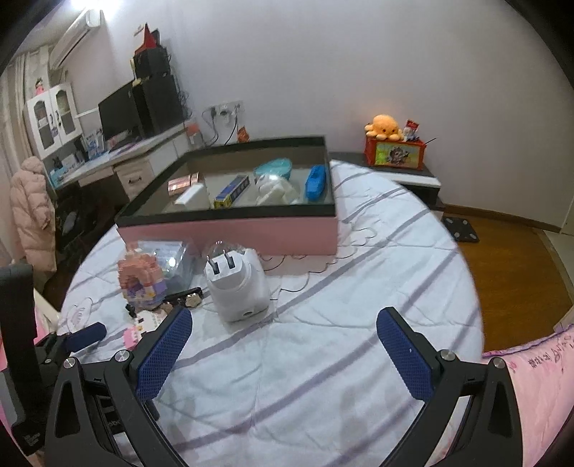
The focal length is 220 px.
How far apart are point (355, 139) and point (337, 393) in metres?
1.374

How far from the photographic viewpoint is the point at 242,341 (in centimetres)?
16.6

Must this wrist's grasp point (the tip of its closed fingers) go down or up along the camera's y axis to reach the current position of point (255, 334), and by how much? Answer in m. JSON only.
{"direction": "down", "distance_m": 0.035}

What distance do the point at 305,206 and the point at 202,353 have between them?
15.5 centimetres

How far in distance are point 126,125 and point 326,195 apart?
1.661m

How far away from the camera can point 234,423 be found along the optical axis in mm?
115

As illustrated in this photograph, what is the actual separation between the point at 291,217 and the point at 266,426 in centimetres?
17.3

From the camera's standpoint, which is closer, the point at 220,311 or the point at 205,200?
the point at 220,311

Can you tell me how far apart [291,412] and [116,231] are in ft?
1.282

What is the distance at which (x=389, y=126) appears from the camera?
3.012ft

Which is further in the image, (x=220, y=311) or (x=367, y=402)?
(x=220, y=311)

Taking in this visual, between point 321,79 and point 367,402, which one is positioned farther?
point 321,79

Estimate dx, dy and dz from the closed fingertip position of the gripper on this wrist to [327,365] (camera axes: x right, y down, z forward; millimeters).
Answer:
(31, 49, 13)

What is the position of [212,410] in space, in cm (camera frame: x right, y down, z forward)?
(-5.1, 11.9, 12.2)

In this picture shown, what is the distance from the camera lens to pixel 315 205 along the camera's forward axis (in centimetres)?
19.1

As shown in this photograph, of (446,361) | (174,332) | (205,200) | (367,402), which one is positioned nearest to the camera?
(446,361)

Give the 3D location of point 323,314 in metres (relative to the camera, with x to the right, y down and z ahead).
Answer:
(0.034, 0.056, 0.176)

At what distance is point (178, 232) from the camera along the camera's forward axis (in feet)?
0.747

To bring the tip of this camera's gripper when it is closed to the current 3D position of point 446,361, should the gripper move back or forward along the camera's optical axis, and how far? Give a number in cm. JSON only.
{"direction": "back", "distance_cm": 7.3}

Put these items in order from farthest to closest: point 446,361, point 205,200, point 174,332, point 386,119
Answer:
point 386,119, point 205,200, point 174,332, point 446,361

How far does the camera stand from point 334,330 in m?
0.163

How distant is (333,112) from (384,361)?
1.328 meters

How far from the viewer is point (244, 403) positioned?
0.126m

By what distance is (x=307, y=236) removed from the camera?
8.36 inches

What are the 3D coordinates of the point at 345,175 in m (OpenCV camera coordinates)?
(0.104, -0.117, 0.344)

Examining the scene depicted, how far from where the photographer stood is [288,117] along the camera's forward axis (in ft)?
3.873

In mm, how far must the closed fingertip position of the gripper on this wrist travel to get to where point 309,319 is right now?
54
